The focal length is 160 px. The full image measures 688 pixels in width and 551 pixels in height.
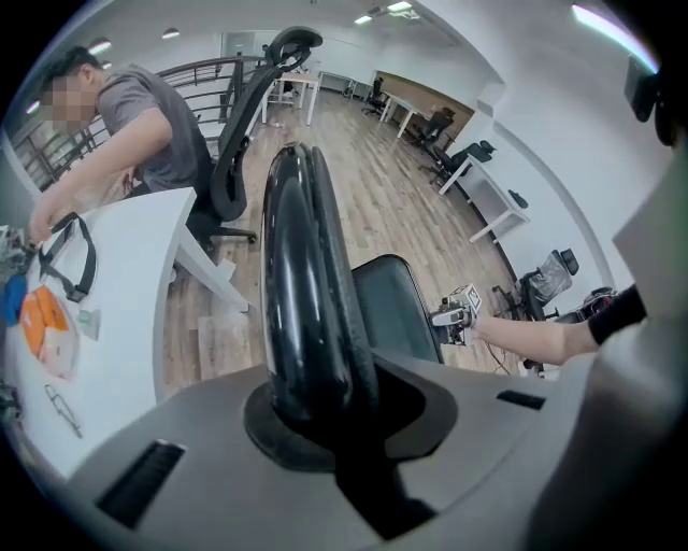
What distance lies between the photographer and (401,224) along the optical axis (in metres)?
1.562

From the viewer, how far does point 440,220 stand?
186.4 centimetres

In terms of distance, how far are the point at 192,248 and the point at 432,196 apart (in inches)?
105.77

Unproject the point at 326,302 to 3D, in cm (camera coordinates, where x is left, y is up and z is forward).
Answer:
(0.7, -1.3, 6.9)

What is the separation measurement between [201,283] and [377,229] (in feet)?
4.624

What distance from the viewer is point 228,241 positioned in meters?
0.977

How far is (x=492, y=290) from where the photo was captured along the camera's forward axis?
64.06 inches

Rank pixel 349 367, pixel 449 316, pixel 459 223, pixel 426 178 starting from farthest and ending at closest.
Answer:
pixel 426 178 > pixel 459 223 > pixel 449 316 > pixel 349 367

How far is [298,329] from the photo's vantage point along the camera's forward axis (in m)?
0.067

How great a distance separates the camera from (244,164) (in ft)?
4.359

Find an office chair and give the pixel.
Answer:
[242,141]

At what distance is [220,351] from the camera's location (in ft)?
2.342

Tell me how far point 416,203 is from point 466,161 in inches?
41.62

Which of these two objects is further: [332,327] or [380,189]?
[380,189]

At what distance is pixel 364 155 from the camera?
80.55 inches

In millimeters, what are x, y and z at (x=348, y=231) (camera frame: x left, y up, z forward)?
(-42, 331, 1311)

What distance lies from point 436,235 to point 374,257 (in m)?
0.969

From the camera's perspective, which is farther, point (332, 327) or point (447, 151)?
point (447, 151)
